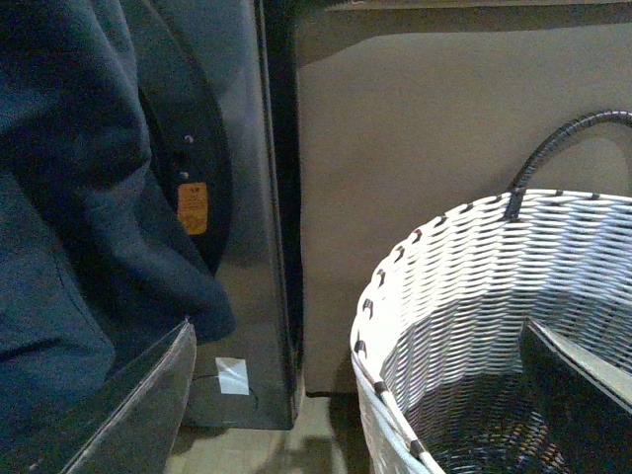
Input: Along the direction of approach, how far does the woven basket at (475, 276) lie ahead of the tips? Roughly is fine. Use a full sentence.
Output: In the gripper's forward direction, the gap from the tips to the woven basket at (475, 276) measures 26 cm.
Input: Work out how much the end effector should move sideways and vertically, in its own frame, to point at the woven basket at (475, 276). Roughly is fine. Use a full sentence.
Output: The sideways and vertical offset from the gripper's axis to the woven basket at (475, 276) is 15 cm right and 16 cm down.
